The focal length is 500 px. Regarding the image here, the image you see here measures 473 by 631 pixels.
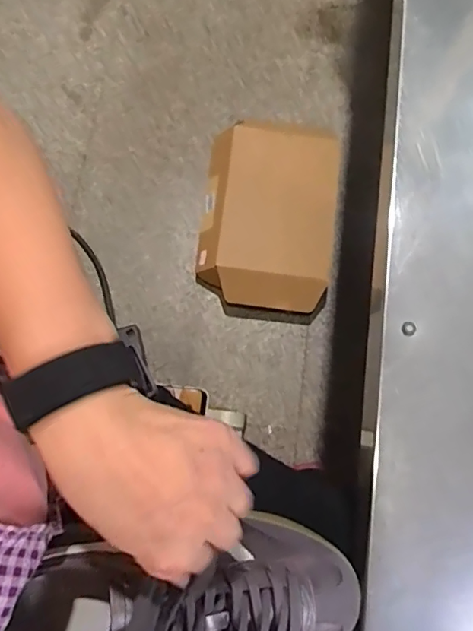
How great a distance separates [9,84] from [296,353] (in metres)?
1.066

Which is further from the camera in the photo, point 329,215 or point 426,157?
point 426,157

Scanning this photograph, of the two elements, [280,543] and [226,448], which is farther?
[280,543]

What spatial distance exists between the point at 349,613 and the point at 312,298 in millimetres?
795

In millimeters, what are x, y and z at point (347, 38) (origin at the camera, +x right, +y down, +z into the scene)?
(307, -763, 1362)

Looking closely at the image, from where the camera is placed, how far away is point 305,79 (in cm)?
136.9

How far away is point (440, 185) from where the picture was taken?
1.422m

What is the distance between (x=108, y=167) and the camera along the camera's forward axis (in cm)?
127.4

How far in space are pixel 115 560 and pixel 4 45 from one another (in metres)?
1.502

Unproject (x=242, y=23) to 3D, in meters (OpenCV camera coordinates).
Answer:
(0.016, -0.820, 1.391)

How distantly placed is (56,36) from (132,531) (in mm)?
1555

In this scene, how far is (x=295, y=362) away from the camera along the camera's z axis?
1157 millimetres

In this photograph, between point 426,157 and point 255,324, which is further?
point 426,157

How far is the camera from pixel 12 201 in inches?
10.25

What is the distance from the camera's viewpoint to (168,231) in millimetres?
1243

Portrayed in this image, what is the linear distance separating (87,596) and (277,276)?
841mm

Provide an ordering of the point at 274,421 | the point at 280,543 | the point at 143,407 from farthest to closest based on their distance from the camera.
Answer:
the point at 274,421 → the point at 280,543 → the point at 143,407

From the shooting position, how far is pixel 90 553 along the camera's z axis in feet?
1.049

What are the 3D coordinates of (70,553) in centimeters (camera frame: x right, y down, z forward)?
(-10.7, 15.3, 32.0)

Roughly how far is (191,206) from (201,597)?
1045 millimetres

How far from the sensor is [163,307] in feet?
3.985

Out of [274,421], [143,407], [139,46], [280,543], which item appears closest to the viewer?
[143,407]

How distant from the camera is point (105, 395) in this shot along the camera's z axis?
0.798 ft
